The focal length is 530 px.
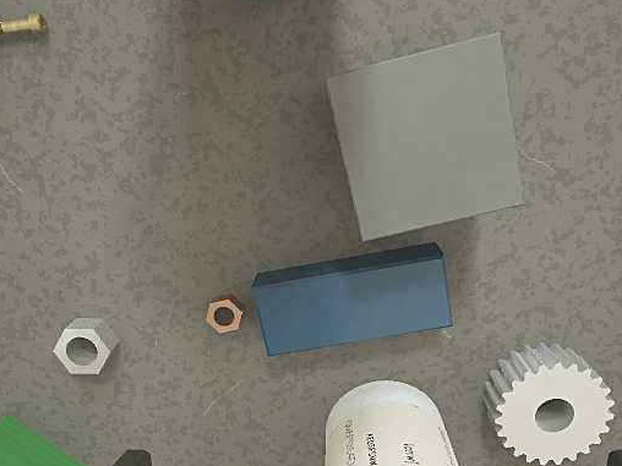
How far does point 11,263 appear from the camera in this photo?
20.7 centimetres

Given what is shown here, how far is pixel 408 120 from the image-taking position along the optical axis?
143 millimetres

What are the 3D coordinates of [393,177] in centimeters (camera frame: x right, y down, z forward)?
(2.3, -1.5, 14.7)

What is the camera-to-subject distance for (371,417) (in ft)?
0.64

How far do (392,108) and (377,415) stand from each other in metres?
0.11

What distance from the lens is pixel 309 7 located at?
0.18 metres

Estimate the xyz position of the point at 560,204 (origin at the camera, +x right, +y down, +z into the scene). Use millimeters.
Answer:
(93, -11, 195)

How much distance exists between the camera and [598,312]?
206 millimetres

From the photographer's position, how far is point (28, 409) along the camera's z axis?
8.84 inches

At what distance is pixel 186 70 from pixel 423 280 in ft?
0.37

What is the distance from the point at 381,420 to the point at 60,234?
0.14 m

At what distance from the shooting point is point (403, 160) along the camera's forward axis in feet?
0.48

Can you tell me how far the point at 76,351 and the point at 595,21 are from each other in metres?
0.23

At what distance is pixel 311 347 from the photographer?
19.4 centimetres

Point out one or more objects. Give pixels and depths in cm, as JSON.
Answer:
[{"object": "block", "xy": [353, 299], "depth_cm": 18.8}, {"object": "nut", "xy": [223, 322], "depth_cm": 20.8}, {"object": "bolt", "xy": [6, 27], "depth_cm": 18.0}, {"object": "cube", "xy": [427, 137], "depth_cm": 14.4}, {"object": "gear", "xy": [554, 418], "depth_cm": 20.8}]
